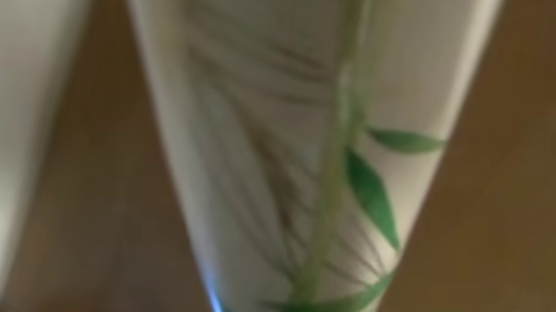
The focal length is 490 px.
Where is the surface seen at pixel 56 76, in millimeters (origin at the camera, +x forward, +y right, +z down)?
(360, -166, -59)

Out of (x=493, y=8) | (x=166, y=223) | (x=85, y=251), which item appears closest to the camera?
(x=493, y=8)

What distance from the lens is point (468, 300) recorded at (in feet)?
0.78

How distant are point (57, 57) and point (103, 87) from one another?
0.167ft

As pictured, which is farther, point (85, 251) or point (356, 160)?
point (85, 251)

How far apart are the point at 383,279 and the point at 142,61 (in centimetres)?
19.9

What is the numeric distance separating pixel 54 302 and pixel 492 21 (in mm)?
404

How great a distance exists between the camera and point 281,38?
222 mm

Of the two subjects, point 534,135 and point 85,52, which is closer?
point 534,135

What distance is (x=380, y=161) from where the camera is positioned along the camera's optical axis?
23.6 cm

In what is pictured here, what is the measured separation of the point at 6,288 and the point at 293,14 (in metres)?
0.41

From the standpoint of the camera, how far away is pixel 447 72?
0.22m

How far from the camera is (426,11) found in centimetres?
21.3

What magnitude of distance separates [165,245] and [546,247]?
9.19 inches

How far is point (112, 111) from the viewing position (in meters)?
0.34

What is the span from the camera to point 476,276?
233 mm

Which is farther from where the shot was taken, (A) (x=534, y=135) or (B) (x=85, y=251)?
(B) (x=85, y=251)

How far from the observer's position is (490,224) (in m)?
0.22

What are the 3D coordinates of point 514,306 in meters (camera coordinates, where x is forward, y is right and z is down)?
(0.227, 0.111, 0.070)

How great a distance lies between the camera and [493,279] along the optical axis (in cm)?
22.9

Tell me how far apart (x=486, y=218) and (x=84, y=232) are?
29.5 cm

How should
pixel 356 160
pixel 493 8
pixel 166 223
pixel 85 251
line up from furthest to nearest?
1. pixel 85 251
2. pixel 166 223
3. pixel 356 160
4. pixel 493 8

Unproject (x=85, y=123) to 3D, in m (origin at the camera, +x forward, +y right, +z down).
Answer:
(0.354, -0.140, -0.024)
